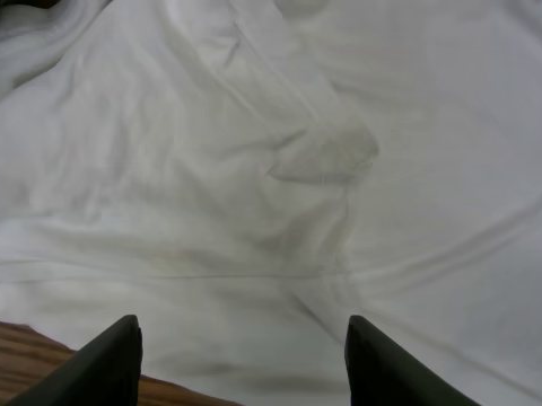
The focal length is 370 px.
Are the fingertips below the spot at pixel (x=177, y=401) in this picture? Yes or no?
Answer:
no
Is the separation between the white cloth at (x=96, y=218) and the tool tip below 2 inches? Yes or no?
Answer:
no
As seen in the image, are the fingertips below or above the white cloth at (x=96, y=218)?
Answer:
below
